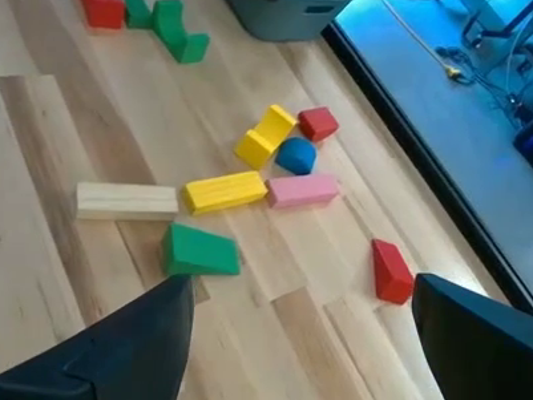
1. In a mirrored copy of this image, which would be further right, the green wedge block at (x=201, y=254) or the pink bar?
the green wedge block
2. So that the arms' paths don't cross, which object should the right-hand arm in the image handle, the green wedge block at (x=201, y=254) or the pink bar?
the pink bar
